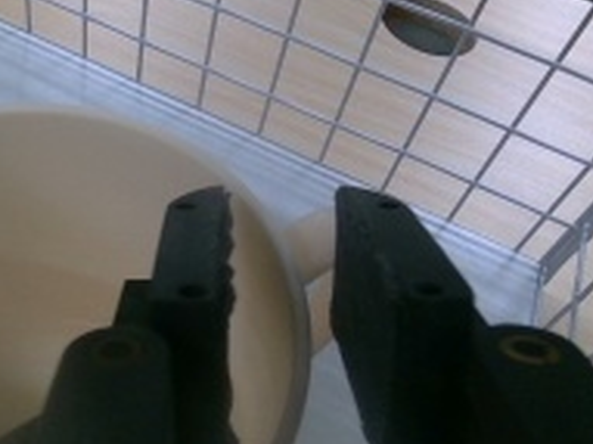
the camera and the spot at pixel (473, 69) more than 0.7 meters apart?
nope

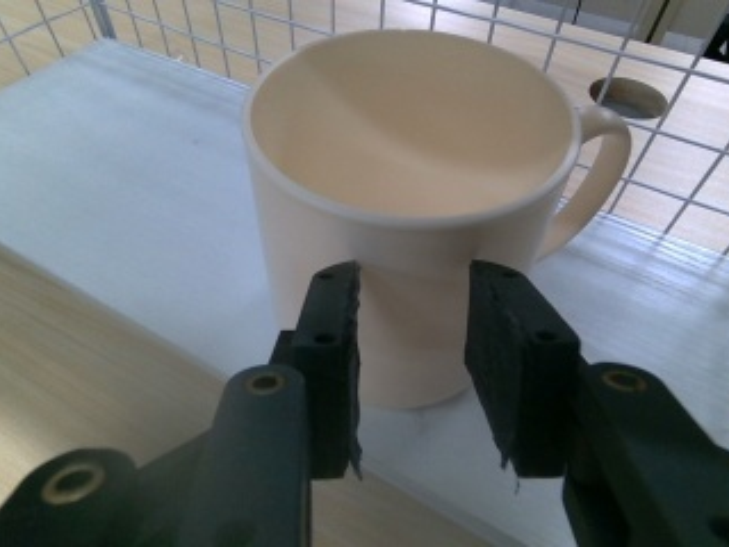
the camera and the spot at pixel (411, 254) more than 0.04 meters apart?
yep

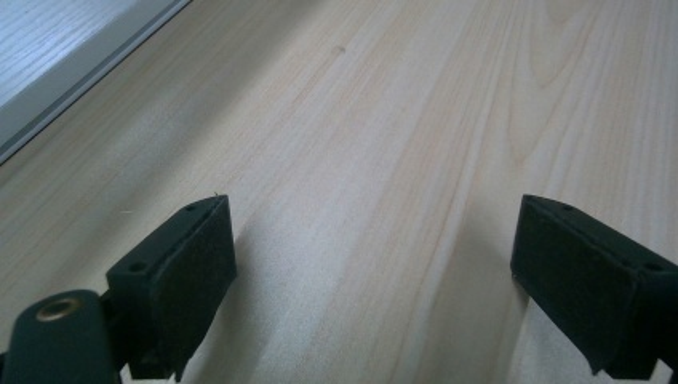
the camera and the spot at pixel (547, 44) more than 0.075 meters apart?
yep

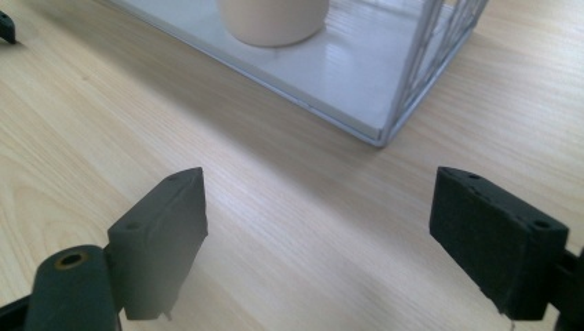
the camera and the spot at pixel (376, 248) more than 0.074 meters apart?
yep

